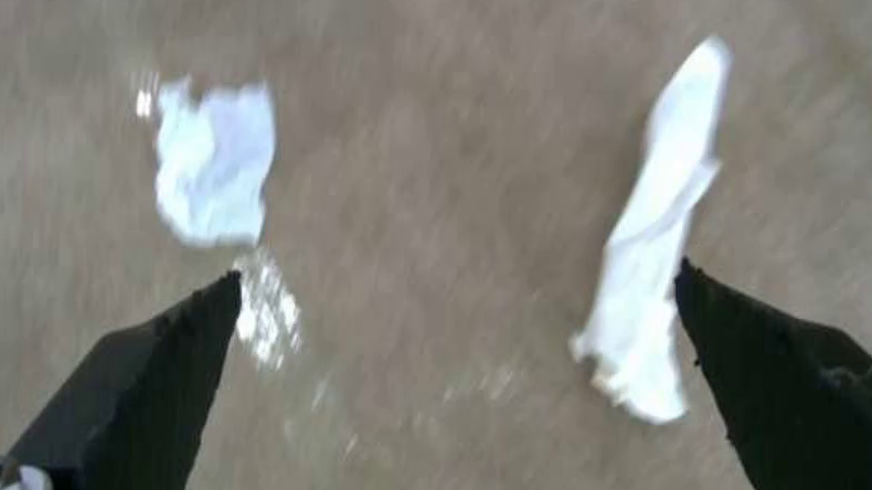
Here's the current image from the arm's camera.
gripper opening for the white tissue at pixel [216, 145] - 8cm
camera-to-white tissue at pixel [216, 145] distance - 41cm
